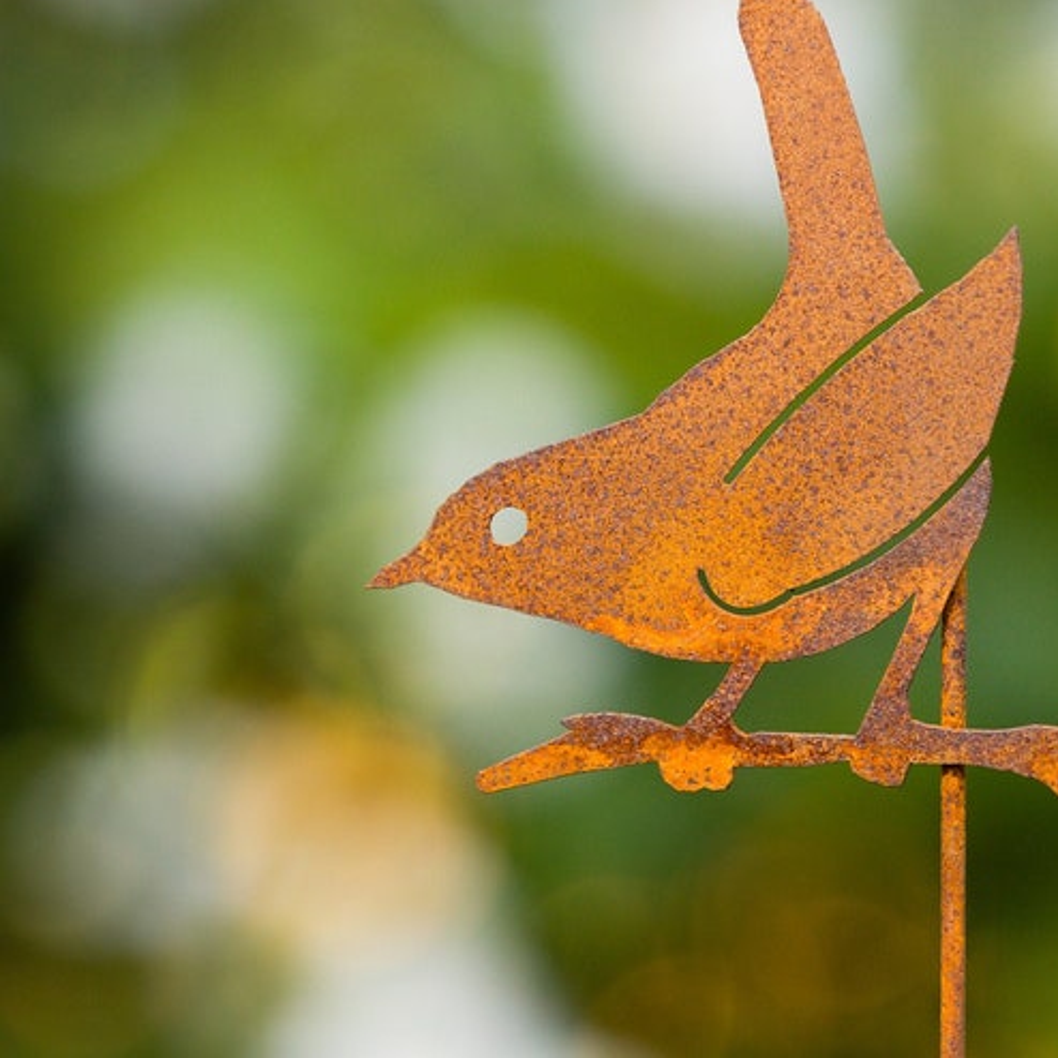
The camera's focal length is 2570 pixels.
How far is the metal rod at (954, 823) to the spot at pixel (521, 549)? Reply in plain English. Looks like 10.0 centimeters.
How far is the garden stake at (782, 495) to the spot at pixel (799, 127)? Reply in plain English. Looks like 7.2 centimeters.
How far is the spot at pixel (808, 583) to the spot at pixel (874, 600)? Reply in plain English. Looks like 1.7 centimeters.
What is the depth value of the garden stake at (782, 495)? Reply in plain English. Roughly 50.3 centimeters.
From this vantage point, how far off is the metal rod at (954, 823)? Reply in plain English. The depth is 50.3 centimeters.
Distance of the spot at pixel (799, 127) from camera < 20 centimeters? No.
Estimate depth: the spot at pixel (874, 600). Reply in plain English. 50.4 centimeters from the camera.
